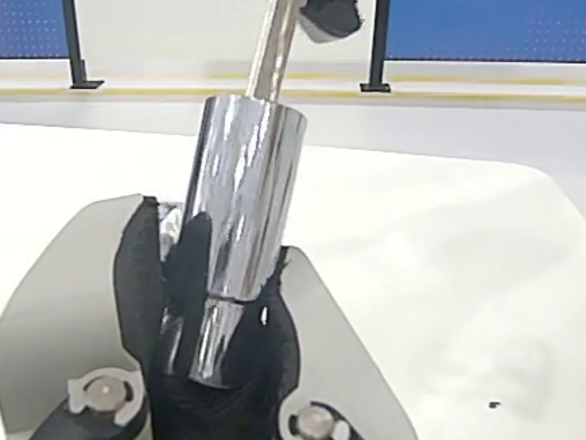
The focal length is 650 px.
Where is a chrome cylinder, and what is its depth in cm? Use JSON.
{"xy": [248, 139], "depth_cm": 11.5}
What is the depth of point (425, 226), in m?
0.50
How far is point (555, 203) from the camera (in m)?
0.54
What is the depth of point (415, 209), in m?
0.52
